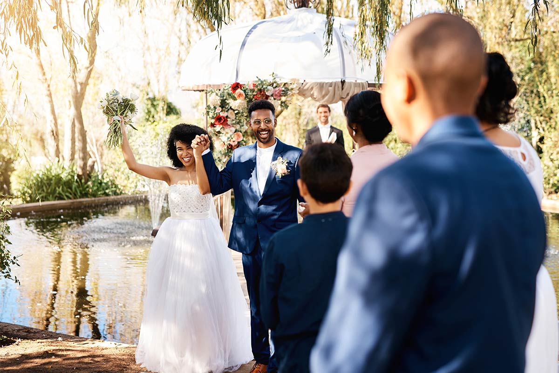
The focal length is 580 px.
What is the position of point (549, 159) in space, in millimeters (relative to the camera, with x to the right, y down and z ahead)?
(7635, -771, 16516)

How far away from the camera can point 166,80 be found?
20656mm

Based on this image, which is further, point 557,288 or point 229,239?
point 557,288

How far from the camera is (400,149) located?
19938 millimetres

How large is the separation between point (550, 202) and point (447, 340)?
15497 millimetres

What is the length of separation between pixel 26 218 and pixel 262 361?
12.5m

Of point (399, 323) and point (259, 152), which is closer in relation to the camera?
point (399, 323)

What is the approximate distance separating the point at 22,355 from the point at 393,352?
4.58 meters

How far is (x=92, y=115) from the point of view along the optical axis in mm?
30812

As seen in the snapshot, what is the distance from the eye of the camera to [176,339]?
450cm

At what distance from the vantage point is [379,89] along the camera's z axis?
680 cm

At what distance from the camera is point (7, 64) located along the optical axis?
13.9 feet

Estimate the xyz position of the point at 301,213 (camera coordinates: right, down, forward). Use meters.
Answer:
(0.11, 0.14, 3.00)

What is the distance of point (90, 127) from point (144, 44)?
533 inches

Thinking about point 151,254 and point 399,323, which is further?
point 151,254

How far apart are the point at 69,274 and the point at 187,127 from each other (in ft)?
17.3

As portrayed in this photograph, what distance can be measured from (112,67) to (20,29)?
21.6 meters

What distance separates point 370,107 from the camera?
3.01 m

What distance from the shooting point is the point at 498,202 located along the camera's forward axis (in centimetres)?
106

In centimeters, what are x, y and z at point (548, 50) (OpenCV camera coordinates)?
(721, -364, 1564)

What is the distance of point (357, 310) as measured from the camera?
40.5 inches

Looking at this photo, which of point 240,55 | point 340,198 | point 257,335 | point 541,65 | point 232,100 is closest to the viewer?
point 340,198

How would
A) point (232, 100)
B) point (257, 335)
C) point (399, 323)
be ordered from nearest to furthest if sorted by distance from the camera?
point (399, 323) < point (257, 335) < point (232, 100)
